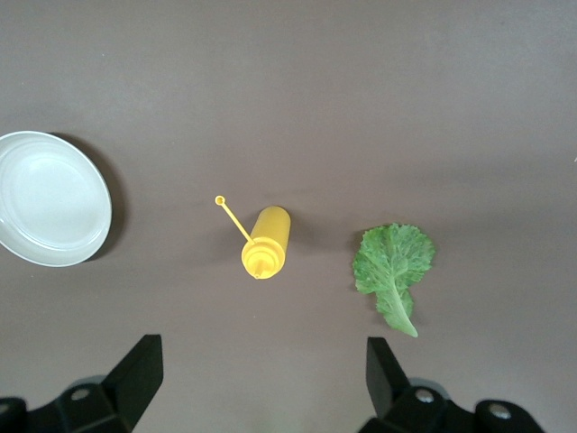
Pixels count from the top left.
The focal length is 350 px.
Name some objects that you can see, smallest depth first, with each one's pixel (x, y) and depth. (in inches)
yellow squeeze bottle: [263, 255], 14.3 in
green lettuce leaf: [392, 258], 19.4 in
white plate: [56, 206], 20.2 in

